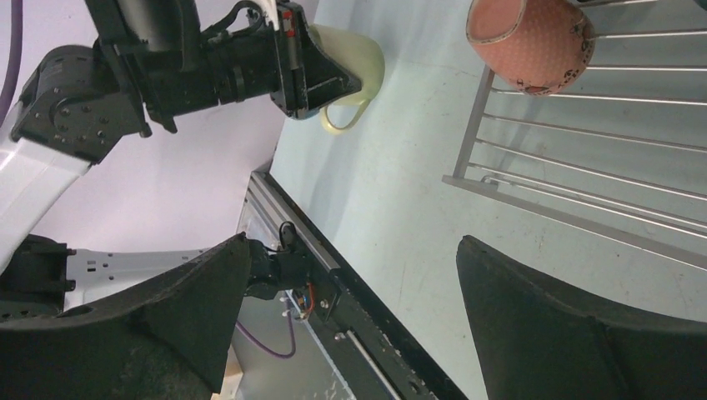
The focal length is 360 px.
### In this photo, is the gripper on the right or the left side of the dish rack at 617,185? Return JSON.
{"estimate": "left"}

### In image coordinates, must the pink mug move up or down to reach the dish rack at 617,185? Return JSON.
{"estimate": "down"}

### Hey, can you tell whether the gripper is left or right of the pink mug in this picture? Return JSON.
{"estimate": "left"}

